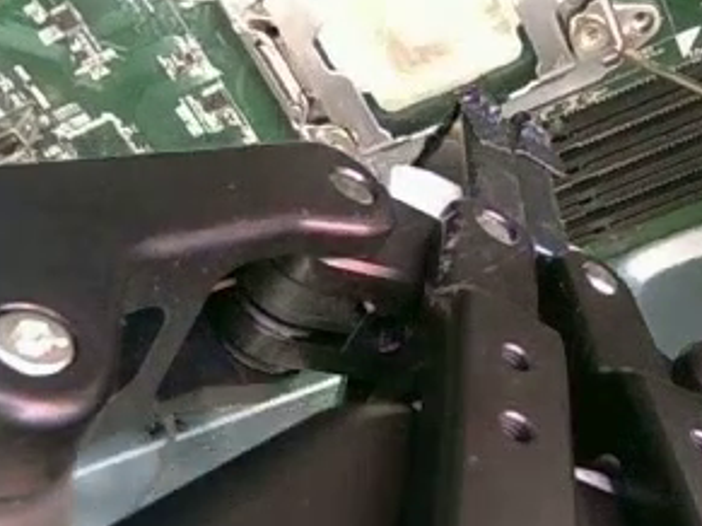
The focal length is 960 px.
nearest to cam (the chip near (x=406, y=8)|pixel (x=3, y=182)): pixel (x=3, y=182)
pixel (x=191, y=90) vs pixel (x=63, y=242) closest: pixel (x=63, y=242)
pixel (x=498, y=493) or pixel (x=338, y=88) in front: pixel (x=498, y=493)
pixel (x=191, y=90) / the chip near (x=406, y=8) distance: 0.060 meters
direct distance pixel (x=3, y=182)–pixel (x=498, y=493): 0.050 meters
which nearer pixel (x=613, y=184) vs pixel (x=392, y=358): pixel (x=392, y=358)
